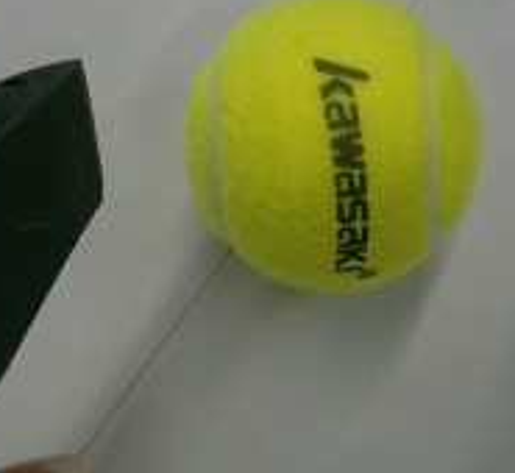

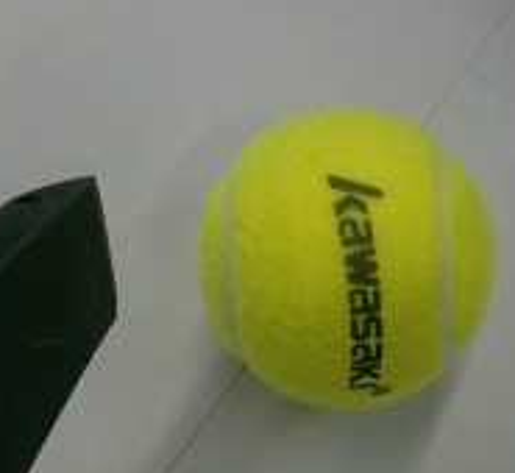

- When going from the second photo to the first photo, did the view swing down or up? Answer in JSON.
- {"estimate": "down"}
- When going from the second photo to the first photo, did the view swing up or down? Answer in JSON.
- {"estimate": "down"}
